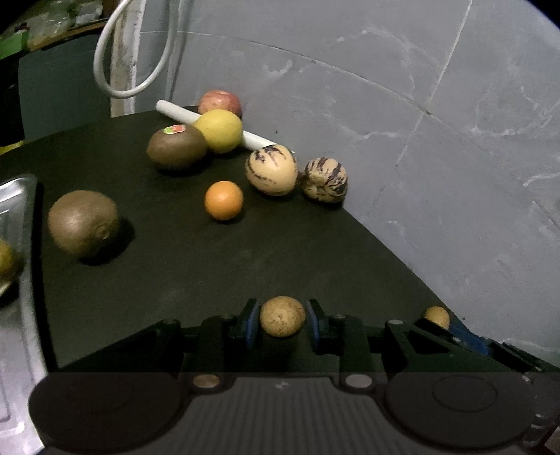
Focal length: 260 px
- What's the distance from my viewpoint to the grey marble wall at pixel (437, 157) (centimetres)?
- It's about 19.7 centimetres away.
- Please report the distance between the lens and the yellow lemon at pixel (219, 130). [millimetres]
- 266 millimetres.
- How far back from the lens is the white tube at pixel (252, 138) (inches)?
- 12.3 inches, roughly.
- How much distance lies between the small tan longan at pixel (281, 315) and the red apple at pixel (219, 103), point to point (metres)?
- Best guess: 0.321 metres.
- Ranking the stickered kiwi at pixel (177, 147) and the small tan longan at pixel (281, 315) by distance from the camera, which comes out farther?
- The stickered kiwi lies farther out.
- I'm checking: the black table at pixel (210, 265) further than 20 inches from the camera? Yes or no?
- No.
